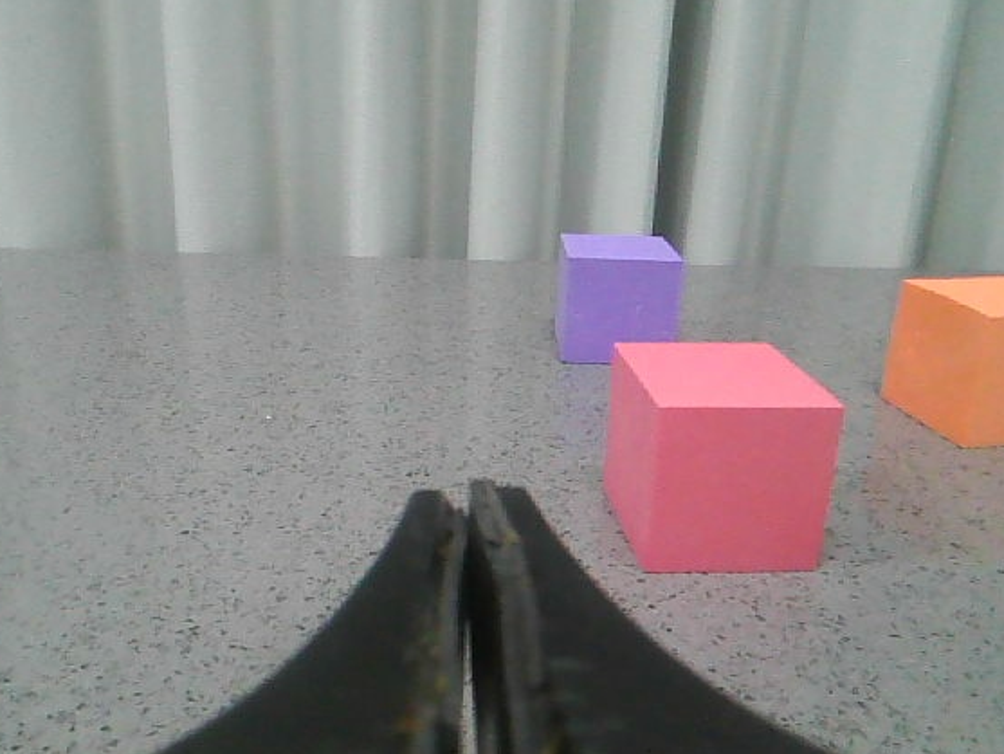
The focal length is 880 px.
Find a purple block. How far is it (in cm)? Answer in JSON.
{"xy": [620, 282], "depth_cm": 46.8}
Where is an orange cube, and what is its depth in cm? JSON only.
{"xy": [961, 372], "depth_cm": 39.6}
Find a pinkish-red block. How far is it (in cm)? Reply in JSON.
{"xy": [721, 432], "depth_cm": 27.9}
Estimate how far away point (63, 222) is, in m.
0.708
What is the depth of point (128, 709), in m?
0.231
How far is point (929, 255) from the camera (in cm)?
75.6
